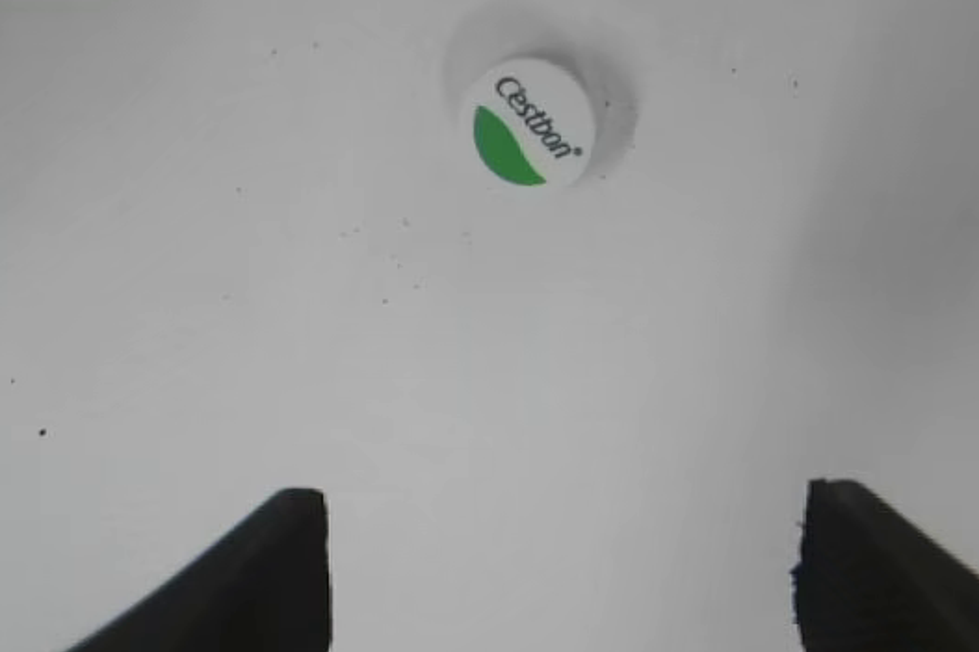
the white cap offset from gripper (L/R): left: 0.7 centimetres
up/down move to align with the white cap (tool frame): up: 3.8 centimetres
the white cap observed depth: 19.6 centimetres
